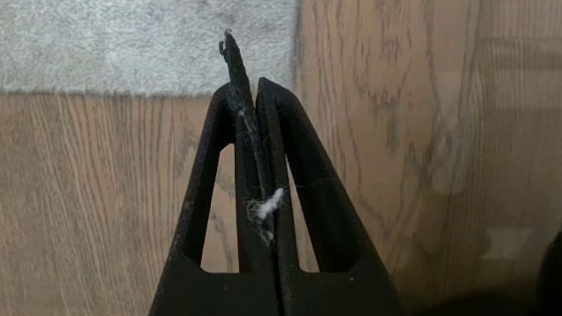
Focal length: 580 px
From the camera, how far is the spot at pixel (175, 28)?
17.4 in
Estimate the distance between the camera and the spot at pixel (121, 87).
18.1 in
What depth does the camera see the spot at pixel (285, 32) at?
18.1 in
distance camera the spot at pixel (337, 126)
20.3 in
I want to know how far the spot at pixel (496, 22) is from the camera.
19.1 in
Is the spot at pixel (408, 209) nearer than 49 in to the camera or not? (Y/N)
Y
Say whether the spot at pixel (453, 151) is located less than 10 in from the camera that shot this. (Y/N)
N
